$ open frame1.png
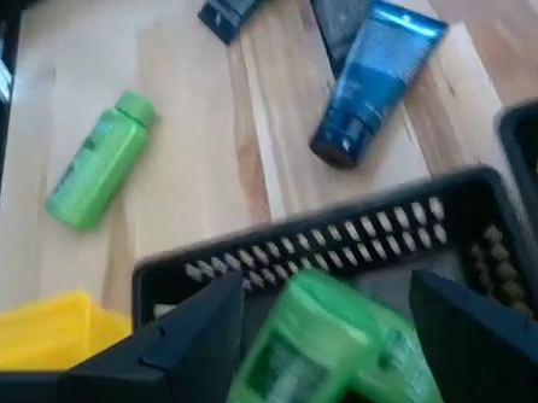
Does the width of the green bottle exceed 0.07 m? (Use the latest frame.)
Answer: no
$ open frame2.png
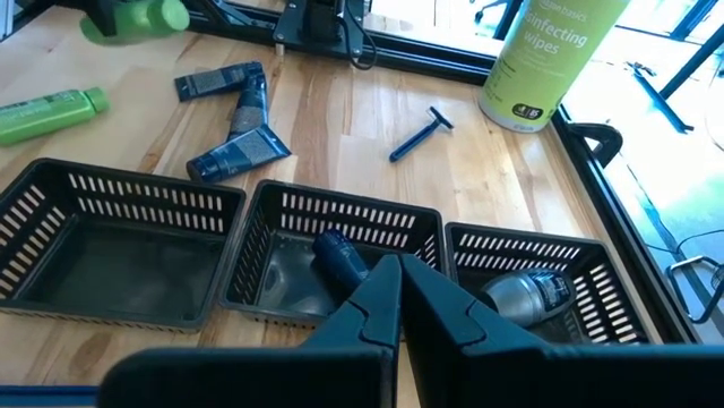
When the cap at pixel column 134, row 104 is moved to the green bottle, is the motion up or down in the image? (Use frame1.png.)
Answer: down
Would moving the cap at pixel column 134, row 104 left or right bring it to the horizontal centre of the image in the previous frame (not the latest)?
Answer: right
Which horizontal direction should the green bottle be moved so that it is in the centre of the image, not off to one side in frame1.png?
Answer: right
